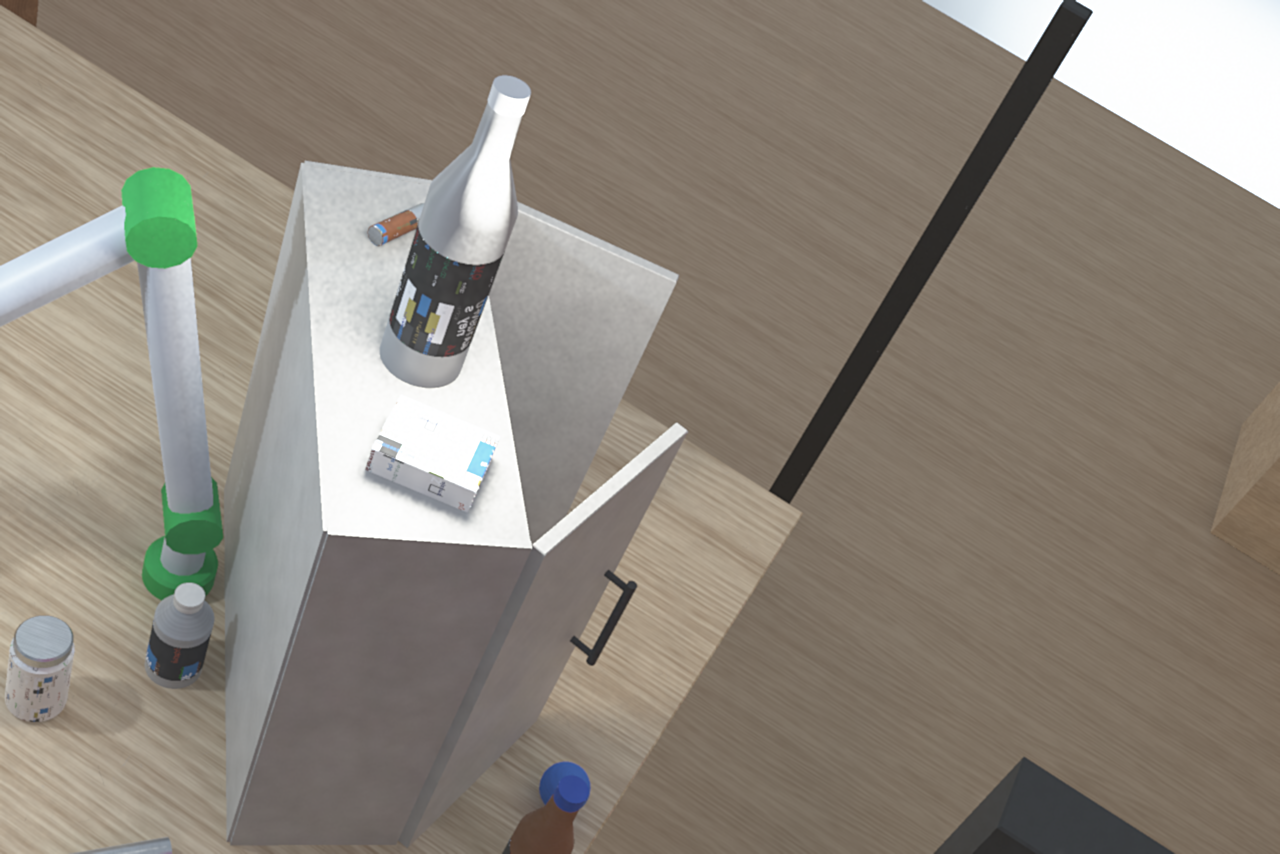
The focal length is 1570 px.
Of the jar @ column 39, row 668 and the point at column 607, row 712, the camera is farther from the point at column 607, row 712.
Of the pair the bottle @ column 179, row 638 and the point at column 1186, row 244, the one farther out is the point at column 1186, row 244.
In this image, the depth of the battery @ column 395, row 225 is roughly 4.9 ft.
